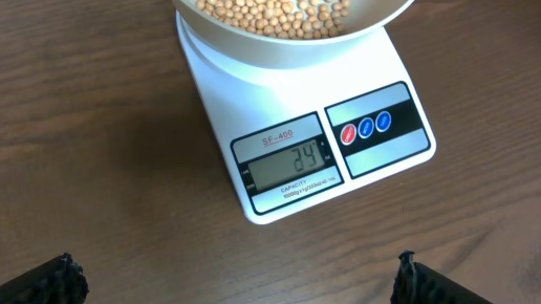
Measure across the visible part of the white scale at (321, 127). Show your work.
True span ≈ 15.1 cm
Endpoints: (211, 123), (395, 52)
Span in the image = √((395 − 211)² + (123 − 52)²) = 197 px
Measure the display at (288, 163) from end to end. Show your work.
True span ≈ 5.0 cm
Endpoints: (253, 177), (319, 152)
Span in the image = √((319 − 253)² + (177 − 152)²) = 71 px
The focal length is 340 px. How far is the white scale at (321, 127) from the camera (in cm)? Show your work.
Distance from the camera = focal length × true span / span in the image = 340 × 15.1 / 197 = 26.1 cm
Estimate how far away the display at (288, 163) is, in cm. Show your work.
Distance from the camera = focal length × true span / span in the image = 340 × 5.0 / 71 = 23.9 cm
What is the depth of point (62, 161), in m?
0.25
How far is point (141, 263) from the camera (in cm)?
23.5
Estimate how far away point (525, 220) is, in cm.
25.6
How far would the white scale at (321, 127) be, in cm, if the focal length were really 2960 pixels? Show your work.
Distance from the camera = focal length × true span / span in the image = 2960 × 15.1 / 197 = 226.9 cm
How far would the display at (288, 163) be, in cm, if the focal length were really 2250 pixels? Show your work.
Distance from the camera = focal length × true span / span in the image = 2250 × 5.0 / 71 = 158.5 cm
